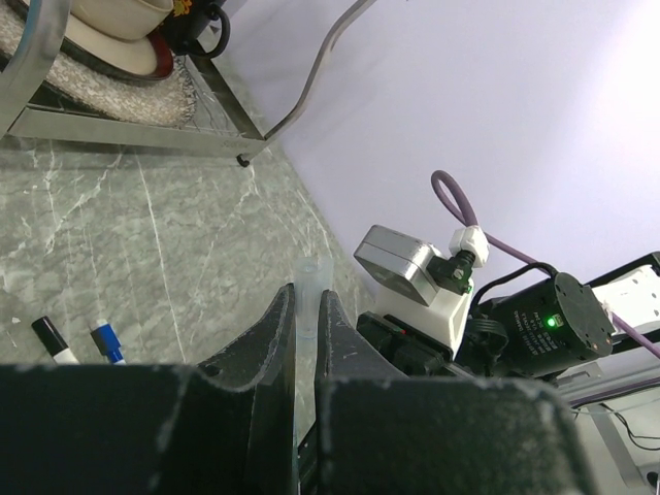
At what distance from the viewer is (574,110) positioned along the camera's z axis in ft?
2.198

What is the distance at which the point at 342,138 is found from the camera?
82.7 cm

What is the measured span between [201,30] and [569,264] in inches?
28.86

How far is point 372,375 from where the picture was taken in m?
0.076

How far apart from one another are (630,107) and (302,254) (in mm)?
581

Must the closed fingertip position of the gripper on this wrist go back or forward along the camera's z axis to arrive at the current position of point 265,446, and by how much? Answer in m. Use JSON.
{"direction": "back", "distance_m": 0.092}

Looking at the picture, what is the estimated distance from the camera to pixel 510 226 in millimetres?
750

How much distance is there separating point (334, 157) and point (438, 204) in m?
0.234

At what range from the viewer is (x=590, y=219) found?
27.55 inches

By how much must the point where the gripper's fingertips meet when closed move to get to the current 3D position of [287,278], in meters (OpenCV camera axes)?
(-0.057, 0.026, 0.468)

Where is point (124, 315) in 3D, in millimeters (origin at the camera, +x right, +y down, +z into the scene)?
(-189, 60, 372)

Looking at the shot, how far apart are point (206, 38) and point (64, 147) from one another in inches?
19.87

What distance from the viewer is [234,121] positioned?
25.21 inches

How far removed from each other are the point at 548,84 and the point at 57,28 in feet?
2.299

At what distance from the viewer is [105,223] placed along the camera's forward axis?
40.2 cm

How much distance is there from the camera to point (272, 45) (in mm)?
834

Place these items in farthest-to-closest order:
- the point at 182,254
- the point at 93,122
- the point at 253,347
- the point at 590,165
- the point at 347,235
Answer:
the point at 347,235 > the point at 590,165 > the point at 182,254 > the point at 93,122 > the point at 253,347

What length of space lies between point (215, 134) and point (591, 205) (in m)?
0.632

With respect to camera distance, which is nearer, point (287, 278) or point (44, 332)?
point (44, 332)

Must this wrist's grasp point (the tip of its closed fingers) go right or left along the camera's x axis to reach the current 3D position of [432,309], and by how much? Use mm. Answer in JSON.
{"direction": "right", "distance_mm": 65}

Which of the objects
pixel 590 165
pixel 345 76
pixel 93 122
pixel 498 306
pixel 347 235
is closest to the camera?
pixel 498 306

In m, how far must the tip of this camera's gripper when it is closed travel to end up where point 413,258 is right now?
0.081

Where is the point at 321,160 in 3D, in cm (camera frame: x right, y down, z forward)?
(-1.6, -19.0, 85.4)

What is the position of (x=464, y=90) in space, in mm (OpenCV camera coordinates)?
(246, -289, 725)

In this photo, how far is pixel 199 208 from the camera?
0.530 metres

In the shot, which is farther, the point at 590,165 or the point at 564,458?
the point at 590,165

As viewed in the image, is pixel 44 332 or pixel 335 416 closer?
pixel 335 416
